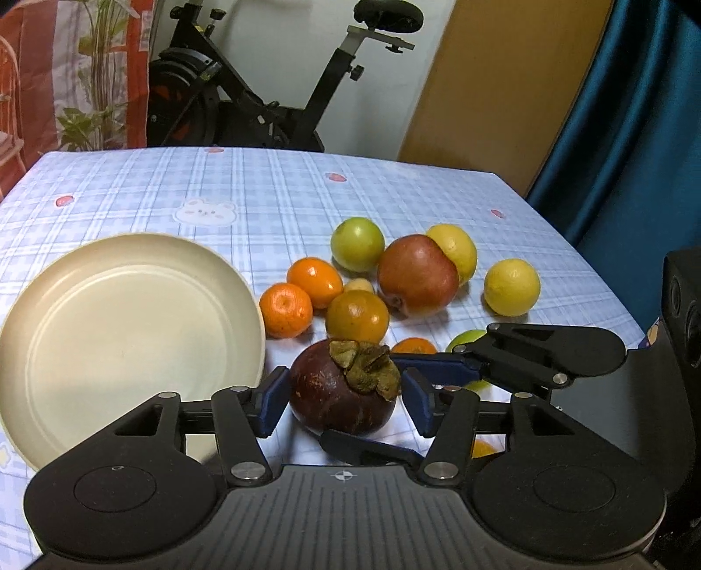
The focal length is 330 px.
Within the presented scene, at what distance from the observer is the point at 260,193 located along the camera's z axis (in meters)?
0.35

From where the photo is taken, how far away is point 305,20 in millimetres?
916

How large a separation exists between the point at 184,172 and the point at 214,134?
866 mm

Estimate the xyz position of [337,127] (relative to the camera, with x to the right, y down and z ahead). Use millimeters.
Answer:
(-33, -690, 1221)

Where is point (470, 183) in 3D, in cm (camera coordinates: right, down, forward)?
(23.4, -20.9, 55.7)

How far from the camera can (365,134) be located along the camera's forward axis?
1.23 m

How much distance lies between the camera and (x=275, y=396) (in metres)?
0.12

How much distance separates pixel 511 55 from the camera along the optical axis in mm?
470

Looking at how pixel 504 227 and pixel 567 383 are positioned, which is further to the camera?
pixel 504 227

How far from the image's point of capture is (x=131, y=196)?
0.967ft

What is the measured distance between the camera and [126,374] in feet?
0.55

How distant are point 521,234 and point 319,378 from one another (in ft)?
1.47

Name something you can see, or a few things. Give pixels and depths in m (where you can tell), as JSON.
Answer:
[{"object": "empty cream plate", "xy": [132, 316], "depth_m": 0.196}, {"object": "exercise bike", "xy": [263, 110], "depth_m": 0.775}, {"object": "blue curtain", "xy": [635, 132]}, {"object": "dark purple mangosteen", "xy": [333, 404], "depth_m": 0.144}, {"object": "red apple", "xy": [416, 276], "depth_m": 0.240}, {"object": "small tan fruit", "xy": [359, 286]}]

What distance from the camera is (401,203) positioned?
1.365 feet

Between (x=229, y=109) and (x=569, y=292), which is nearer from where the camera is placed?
(x=569, y=292)

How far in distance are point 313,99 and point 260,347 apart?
965mm

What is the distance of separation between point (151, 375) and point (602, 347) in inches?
10.19

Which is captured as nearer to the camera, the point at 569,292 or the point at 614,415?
the point at 614,415
